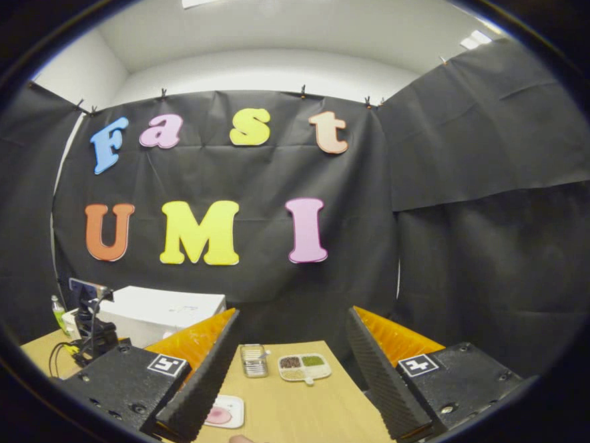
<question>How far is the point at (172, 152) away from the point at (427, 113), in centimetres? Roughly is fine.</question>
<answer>117 centimetres</answer>
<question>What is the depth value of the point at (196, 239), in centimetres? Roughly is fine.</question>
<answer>82 centimetres</answer>
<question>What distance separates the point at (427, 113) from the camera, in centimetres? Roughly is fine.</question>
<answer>69 centimetres</answer>
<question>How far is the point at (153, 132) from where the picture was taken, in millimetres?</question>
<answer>811 millimetres</answer>
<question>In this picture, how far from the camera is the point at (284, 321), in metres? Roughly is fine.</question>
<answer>0.84 metres</answer>
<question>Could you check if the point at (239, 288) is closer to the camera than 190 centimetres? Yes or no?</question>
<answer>yes</answer>
